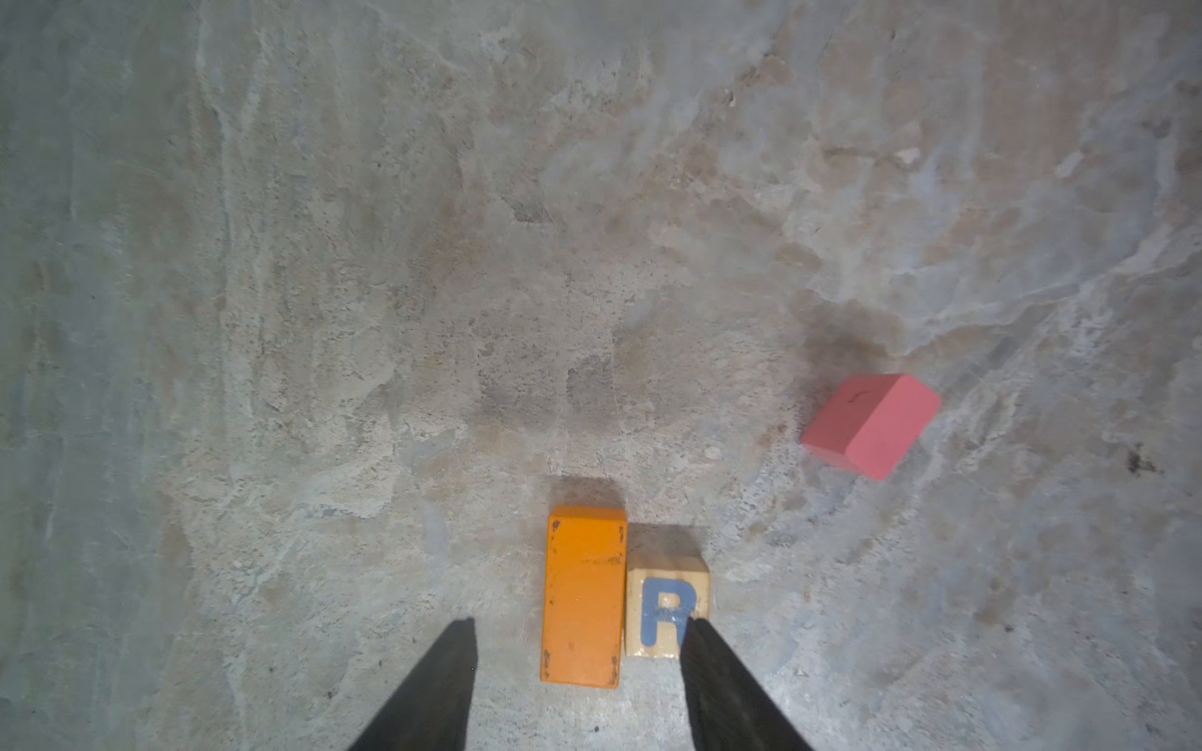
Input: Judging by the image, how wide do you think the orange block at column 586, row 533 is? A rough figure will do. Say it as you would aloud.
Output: three centimetres
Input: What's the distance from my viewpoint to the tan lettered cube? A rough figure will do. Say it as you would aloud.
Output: fifteen centimetres
